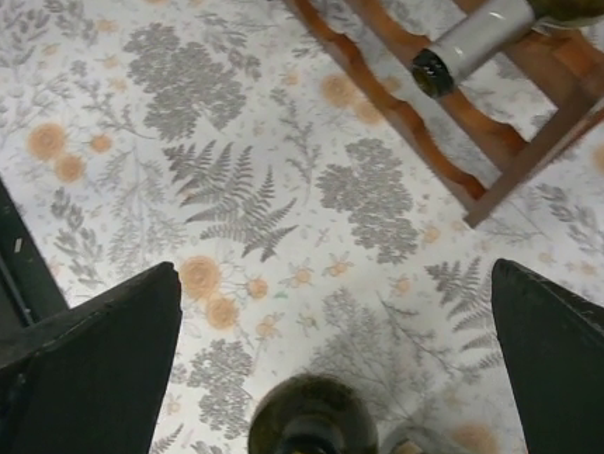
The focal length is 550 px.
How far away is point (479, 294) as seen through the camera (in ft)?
1.676

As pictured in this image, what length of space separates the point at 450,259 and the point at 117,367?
0.448m

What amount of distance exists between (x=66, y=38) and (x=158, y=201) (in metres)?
0.220

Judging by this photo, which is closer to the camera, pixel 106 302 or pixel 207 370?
pixel 106 302

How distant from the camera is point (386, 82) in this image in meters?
0.573

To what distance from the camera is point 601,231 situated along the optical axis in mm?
520

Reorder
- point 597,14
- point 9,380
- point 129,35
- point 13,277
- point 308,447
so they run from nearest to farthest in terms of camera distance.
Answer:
point 9,380, point 308,447, point 597,14, point 13,277, point 129,35

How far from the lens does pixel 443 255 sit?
1.713ft

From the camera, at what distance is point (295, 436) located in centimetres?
21.3

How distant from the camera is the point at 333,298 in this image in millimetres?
518

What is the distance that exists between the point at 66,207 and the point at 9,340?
19.54 inches

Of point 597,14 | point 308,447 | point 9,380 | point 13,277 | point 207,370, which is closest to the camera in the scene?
point 9,380

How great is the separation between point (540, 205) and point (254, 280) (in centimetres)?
28.8

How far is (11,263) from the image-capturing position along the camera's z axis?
550mm

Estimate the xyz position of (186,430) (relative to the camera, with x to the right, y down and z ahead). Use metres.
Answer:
(-0.101, 0.178, 0.496)

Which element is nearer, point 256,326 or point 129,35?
point 256,326

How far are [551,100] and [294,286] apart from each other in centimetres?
29.3

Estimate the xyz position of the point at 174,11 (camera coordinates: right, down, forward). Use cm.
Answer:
(-14.0, -23.8, 60.8)

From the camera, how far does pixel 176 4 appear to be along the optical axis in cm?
61.0

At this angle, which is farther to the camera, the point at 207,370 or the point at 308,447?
the point at 207,370

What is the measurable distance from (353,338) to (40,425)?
438 millimetres

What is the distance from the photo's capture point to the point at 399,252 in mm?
525

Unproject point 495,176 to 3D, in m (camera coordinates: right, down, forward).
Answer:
(0.194, -0.051, 0.539)
